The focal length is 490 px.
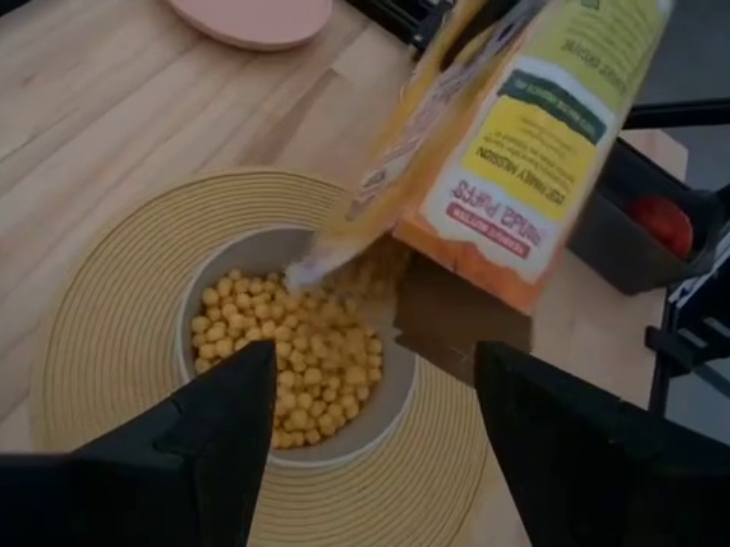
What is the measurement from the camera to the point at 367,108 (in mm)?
545

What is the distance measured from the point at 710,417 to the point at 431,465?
1798 mm

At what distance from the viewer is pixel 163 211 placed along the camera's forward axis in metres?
0.40

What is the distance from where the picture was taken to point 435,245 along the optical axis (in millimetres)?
202

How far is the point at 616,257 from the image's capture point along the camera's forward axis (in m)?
0.54

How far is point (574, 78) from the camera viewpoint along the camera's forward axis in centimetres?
19.9

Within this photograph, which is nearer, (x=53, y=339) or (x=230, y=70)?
(x=53, y=339)

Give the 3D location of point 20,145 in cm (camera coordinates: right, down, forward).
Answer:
(-27.8, -10.4, 38.0)

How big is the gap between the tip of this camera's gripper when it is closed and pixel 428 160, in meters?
0.13

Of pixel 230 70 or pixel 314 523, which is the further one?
pixel 230 70

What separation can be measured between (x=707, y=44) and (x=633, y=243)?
3.13m

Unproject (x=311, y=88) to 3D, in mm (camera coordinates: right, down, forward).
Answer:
(-58, -198, 525)

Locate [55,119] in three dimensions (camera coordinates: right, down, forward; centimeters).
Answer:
(-26.2, -13.1, 40.0)

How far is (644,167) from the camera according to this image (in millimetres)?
627

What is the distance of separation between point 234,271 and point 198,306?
1.39 inches

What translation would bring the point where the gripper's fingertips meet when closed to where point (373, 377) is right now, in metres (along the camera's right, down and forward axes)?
(0.001, 0.054, 0.242)

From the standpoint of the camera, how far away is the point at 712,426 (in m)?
1.73

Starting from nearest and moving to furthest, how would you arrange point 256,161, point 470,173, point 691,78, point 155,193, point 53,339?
point 470,173 → point 53,339 → point 155,193 → point 256,161 → point 691,78

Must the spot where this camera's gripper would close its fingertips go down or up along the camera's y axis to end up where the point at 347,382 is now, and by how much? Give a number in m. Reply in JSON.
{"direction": "down", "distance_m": 0.055}

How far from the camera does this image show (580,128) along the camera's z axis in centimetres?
20.2

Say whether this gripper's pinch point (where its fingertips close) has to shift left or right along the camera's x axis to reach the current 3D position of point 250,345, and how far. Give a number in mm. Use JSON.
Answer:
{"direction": "left", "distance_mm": 27}

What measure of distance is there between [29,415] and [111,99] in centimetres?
27.7

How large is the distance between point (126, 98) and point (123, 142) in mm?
50

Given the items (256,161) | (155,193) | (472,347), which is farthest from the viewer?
(256,161)

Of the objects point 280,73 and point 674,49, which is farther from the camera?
point 674,49

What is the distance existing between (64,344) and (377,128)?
0.37 metres

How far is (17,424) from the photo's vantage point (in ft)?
1.00
